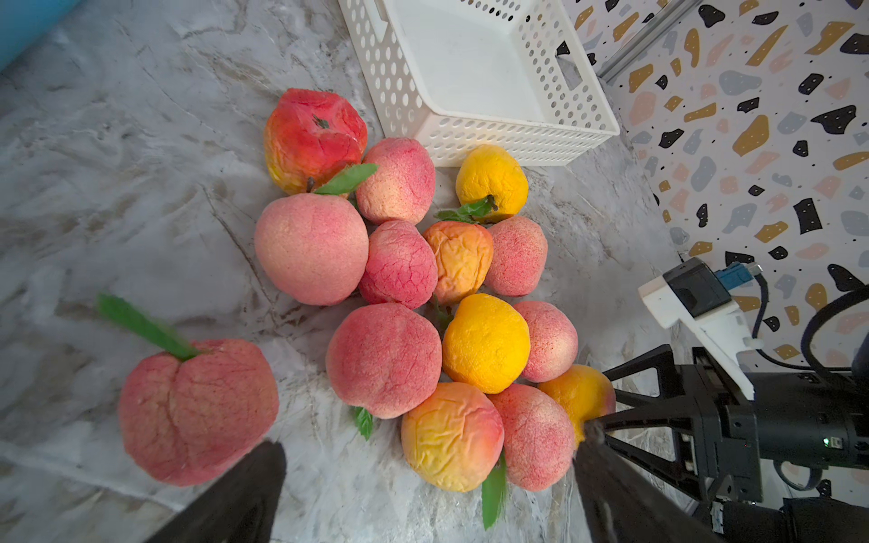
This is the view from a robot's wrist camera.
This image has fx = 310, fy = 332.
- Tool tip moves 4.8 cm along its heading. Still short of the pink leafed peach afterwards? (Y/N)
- N.
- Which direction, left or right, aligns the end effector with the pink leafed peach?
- Left.
